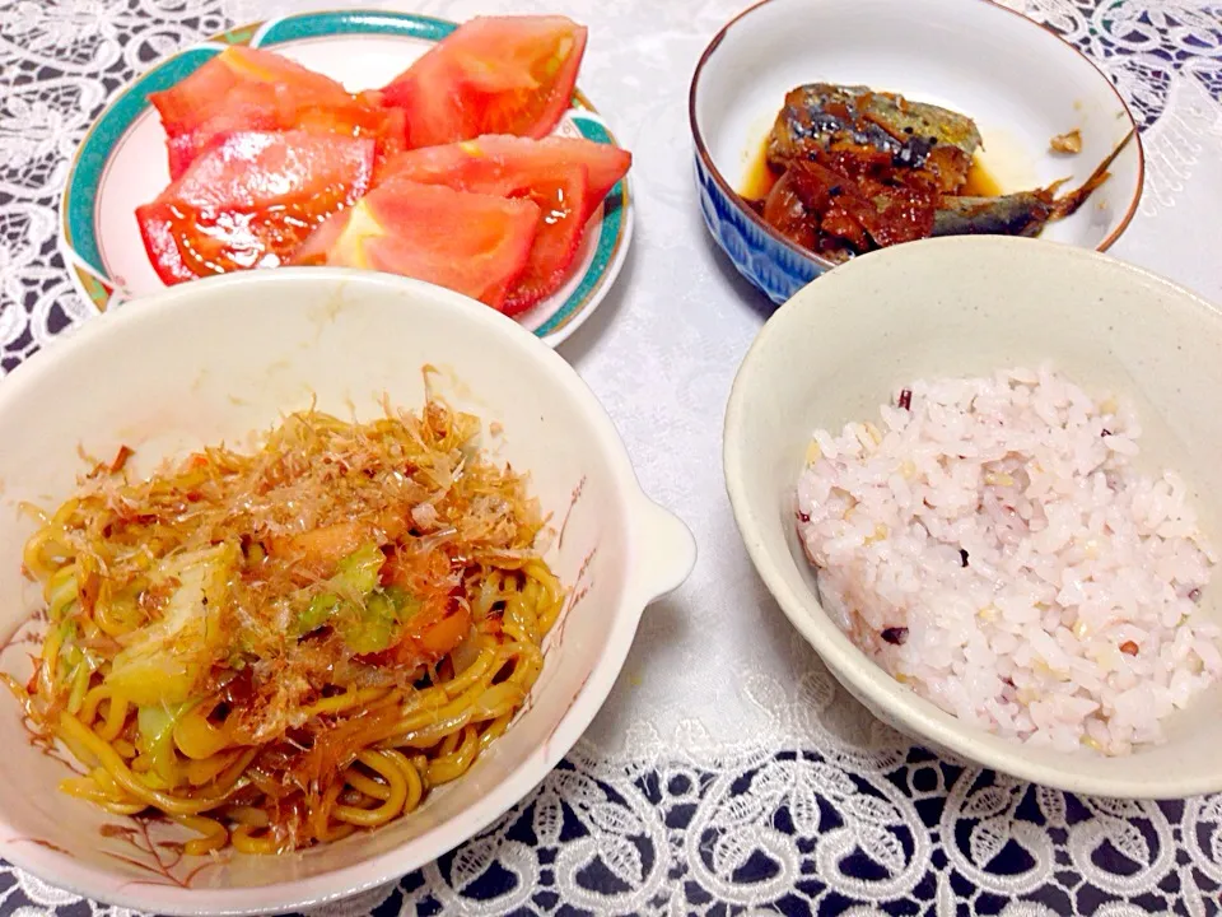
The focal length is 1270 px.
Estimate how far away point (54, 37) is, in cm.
44.6
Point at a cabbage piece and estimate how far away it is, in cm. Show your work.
Position in the image: (177, 632)
Opposite edges: (138, 704), (225, 545)
Apparent size = √((225 - 138)² + (704 - 545)²) = 181 px
Physical size ≈ 3.8 cm
Depth = focal length × physical size / apparent size = 1270 × 3.8 / 181 = 26.7 cm
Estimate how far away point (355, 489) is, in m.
0.296
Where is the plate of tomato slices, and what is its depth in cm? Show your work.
Position in the image: (359, 164)
Opposite edges: (73, 164), (630, 161)
Apparent size = √((630 - 73)² + (164 - 161)²) = 557 px
Physical size ≈ 16.4 cm
Depth = focal length × physical size / apparent size = 1270 × 16.4 / 557 = 37.4 cm
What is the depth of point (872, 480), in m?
0.301
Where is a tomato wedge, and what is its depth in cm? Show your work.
Position in the image: (266, 105)
Opposite edges: (149, 99), (404, 112)
Apparent size = √((404 - 149)² + (112 - 99)²) = 255 px
Physical size ≈ 7.8 cm
Depth = focal length × physical size / apparent size = 1270 × 7.8 / 255 = 38.8 cm
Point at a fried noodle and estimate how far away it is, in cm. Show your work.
Position in the image: (289, 627)
Opposite edges: (26, 707), (537, 550)
Apparent size = √((537 - 26)² + (707 - 550)²) = 535 px
Physical size ≈ 11.8 cm
Depth = focal length × physical size / apparent size = 1270 × 11.8 / 535 = 28.0 cm
